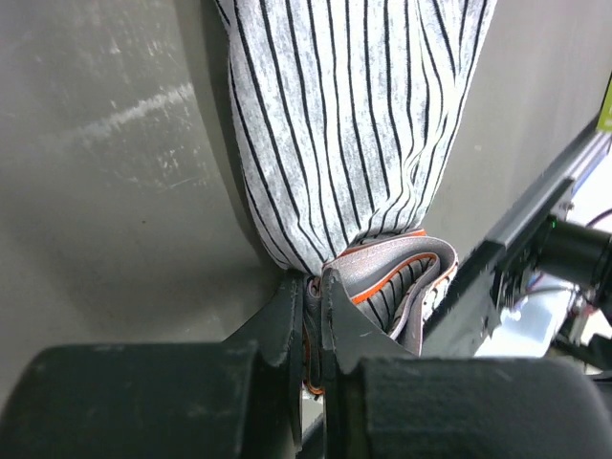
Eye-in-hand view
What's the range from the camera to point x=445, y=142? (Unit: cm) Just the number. 14.3
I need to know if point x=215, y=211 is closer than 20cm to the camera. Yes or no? yes
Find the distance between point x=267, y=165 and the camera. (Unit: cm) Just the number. 11.1
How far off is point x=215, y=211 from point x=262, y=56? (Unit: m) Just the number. 0.046
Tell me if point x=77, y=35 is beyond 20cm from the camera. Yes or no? no
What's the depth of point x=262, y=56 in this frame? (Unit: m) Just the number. 0.096
